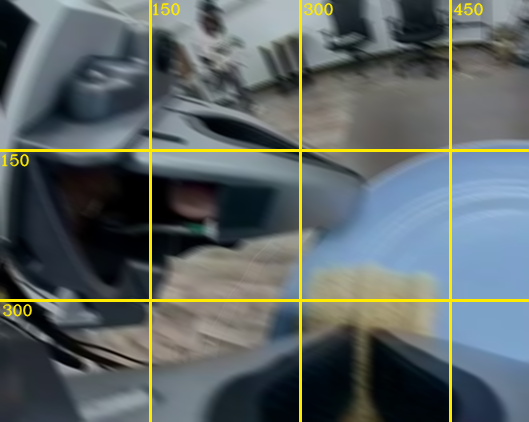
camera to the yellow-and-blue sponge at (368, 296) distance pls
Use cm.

That's 10.3 centimetres.

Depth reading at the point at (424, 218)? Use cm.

Looks like 12.3 centimetres.

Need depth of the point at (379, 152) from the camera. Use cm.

The depth is 21.0 centimetres.

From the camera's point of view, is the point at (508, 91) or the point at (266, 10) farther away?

The point at (266, 10) is more distant.

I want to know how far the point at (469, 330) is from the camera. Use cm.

I'd estimate 7.7 centimetres.

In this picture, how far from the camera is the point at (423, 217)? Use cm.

Estimated at 12.3 centimetres.

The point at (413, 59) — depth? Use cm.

About 208.0 centimetres from the camera.

